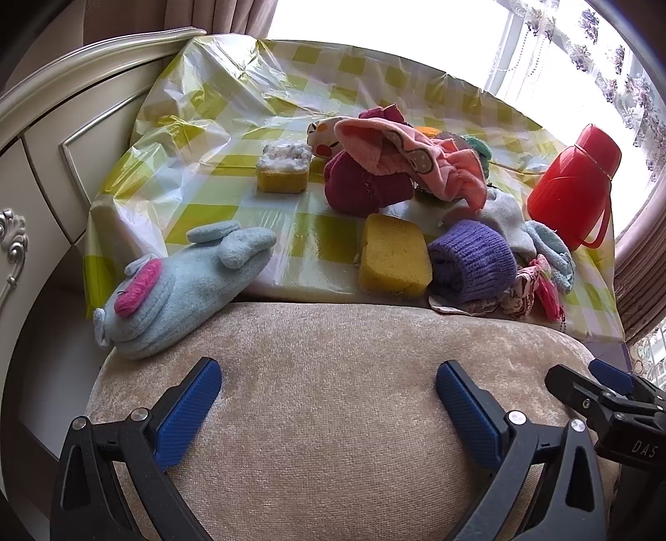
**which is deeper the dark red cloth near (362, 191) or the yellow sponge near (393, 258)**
The dark red cloth is more distant.

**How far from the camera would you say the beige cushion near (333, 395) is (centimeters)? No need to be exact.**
Its depth is about 10 cm.

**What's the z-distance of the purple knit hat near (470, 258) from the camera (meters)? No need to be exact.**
0.16 m, roughly.

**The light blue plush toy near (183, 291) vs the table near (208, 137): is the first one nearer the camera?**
yes

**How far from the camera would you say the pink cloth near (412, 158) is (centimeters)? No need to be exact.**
Depth: 18 cm.

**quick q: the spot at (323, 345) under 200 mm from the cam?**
yes

